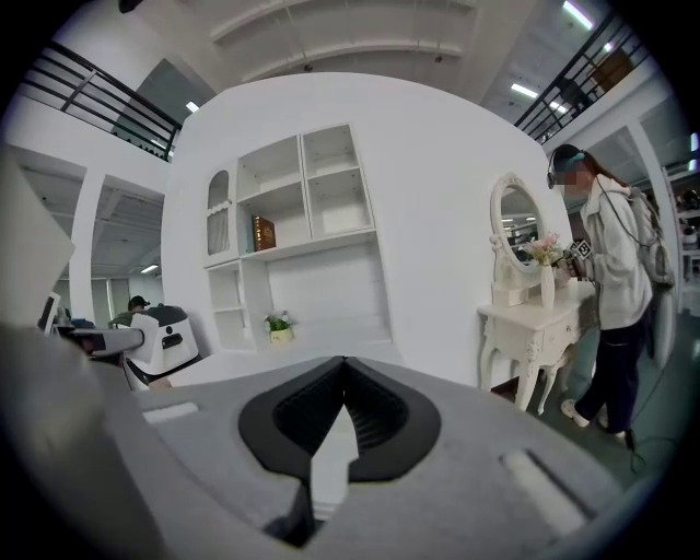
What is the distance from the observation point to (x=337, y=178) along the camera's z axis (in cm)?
76.6

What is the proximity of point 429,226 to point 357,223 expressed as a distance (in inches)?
17.12

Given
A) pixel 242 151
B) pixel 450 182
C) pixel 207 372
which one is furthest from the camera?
pixel 242 151

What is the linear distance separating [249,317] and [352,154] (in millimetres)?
1158

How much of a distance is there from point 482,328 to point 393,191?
105.7cm

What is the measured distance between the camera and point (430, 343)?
0.921 metres

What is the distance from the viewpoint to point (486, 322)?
2.718 ft

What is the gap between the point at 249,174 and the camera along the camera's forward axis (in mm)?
885

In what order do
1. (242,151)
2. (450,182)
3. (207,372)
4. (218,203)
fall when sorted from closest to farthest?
(207,372), (218,203), (450,182), (242,151)

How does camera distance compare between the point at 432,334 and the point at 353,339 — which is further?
the point at 432,334

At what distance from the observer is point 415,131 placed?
2.943 ft

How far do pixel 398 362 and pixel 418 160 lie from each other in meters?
1.164

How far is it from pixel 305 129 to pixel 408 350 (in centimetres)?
167.7

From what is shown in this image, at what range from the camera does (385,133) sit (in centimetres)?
91.2

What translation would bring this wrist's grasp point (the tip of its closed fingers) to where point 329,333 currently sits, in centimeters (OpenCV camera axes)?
(-10.4, 28.2, 85.2)

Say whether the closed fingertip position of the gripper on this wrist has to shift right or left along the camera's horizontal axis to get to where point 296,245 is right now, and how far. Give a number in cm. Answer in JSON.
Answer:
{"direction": "left", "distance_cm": 23.4}

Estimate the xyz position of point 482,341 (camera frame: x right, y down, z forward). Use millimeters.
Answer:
(904, 434, 889)

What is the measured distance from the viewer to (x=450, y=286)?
907 millimetres

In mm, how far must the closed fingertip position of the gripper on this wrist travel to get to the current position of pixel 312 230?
697

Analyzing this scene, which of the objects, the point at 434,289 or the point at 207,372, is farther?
the point at 434,289

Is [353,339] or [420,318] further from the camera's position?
[420,318]

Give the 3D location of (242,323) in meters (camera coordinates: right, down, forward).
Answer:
(-0.732, 0.318, 1.006)

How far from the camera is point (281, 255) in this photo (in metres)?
0.899

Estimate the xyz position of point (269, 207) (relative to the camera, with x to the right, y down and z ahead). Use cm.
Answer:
(-48.1, -42.8, 91.1)

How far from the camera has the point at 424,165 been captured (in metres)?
0.899

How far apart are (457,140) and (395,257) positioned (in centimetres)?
104.3

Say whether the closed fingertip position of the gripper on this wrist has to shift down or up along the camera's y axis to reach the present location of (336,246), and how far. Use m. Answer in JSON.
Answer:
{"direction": "up", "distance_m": 0.225}
